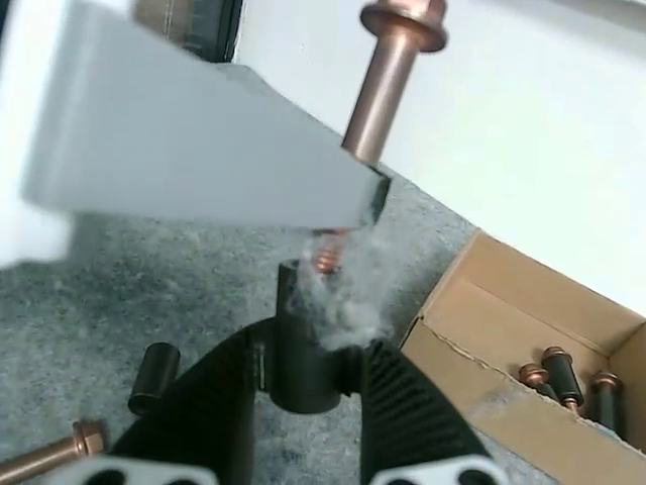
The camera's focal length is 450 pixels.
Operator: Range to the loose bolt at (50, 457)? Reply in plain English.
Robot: About 0.186 metres from the camera.
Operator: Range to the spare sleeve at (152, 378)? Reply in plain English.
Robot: About 0.223 metres from the camera.
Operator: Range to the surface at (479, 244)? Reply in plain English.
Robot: About 0.382 metres from the camera.
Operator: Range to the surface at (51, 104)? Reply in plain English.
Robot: About 0.045 metres from the camera.
